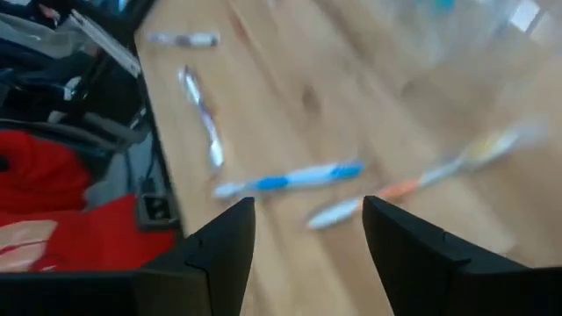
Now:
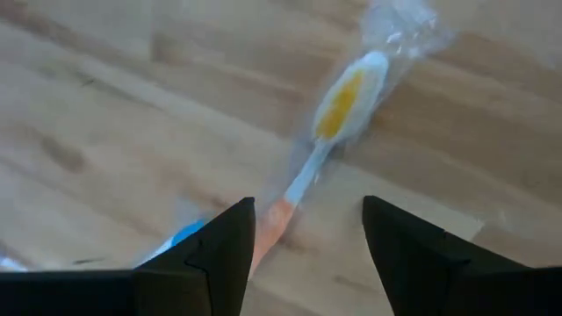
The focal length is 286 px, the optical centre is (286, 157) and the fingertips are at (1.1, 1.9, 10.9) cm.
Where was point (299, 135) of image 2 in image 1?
[445, 153]
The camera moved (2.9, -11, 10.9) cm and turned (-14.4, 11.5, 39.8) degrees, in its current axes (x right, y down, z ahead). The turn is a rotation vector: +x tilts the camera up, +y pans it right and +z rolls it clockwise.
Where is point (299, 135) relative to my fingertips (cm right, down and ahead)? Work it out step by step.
Same point in image 1: (445, 153)
Lens distortion: small
With the camera's turn undone = (445, 153) rotated by (14.4, -11.5, -39.8) degrees = (327, 4)
Shift in y = 4 - 135 = -131 px
Pixels from centre = 4 - 157 = -153 px
Depth = (focal length · move down - pixels from centre · move ahead) / shift = (286 · (-11) - (-153) · 10.9) / (-131) = (-3146 - (-1667.7)) / (-131) = -1478.3 / (-131) = 11.3 cm
Right of the camera = (x - centre x) · depth / focal length = (299 - 286) · 11.3 / 286 = 0.5 cm
Down from the camera = (y - centre y) · depth / focal length = (135 - 157) · 11.3 / 286 = -0.9 cm
From the fingertips = (right, down, depth) - fingertips = (0.5, -0.9, 11.3) - (1.1, 1.9, 10.9) = (-0.6, -2.8, 0.4) cm
Would closing now pinch that exact spot? no
